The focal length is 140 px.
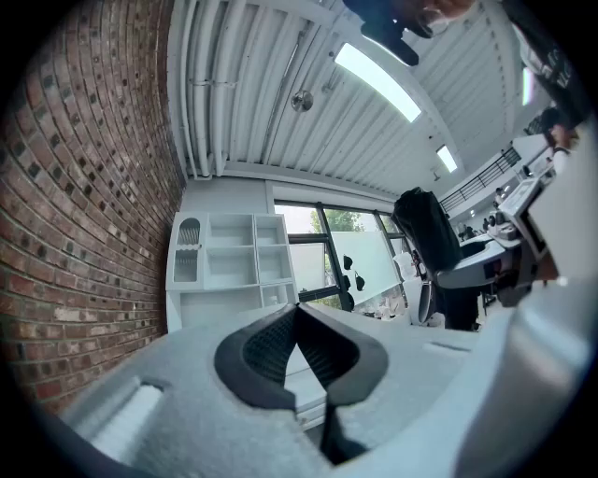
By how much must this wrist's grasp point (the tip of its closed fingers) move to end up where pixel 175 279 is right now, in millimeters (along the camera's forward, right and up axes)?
(695, -897, -262)

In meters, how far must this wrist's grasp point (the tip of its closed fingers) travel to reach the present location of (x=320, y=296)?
1.899

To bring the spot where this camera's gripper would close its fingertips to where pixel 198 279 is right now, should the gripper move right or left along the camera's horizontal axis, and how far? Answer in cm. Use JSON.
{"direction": "left", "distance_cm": 71.8}

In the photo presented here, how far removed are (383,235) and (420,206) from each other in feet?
11.027

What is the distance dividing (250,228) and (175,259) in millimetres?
756

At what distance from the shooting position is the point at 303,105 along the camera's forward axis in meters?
0.887

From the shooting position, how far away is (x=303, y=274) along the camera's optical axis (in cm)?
200.0

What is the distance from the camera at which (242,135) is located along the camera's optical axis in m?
1.436

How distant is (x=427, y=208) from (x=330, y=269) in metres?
2.115

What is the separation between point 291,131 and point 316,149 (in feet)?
1.550

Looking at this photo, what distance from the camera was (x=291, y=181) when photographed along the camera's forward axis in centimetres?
205.1

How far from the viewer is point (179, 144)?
103.6 cm

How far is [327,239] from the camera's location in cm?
222.9

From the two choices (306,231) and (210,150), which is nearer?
(210,150)

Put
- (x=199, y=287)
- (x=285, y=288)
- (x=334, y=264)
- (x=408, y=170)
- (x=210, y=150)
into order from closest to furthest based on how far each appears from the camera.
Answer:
(x=199, y=287)
(x=285, y=288)
(x=210, y=150)
(x=334, y=264)
(x=408, y=170)

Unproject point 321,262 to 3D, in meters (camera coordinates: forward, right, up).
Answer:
(2.188, 0.376, -0.422)

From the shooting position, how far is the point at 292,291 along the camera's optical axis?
1.128 meters

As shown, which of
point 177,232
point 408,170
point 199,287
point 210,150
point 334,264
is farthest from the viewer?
point 408,170

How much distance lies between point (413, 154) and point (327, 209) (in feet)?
6.813

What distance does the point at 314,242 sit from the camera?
2.177 m

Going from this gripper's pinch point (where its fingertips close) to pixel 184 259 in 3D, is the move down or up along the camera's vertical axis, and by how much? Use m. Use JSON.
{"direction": "down", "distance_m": 0.120}

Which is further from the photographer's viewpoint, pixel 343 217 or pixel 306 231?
pixel 343 217

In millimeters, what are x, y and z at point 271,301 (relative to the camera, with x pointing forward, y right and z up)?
(1038, -209, -511)

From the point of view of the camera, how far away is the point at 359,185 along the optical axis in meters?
2.653

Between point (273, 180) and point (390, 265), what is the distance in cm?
286.3

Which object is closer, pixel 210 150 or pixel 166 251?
pixel 166 251

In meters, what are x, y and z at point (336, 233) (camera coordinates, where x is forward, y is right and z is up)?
(2.449, 0.688, 0.042)
